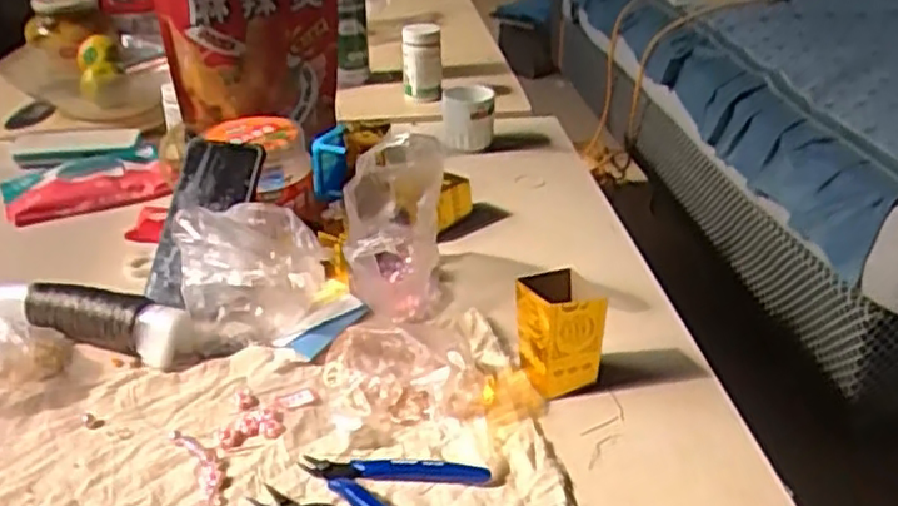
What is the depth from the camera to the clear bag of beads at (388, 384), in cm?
61.4
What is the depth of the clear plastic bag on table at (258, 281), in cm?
66.8
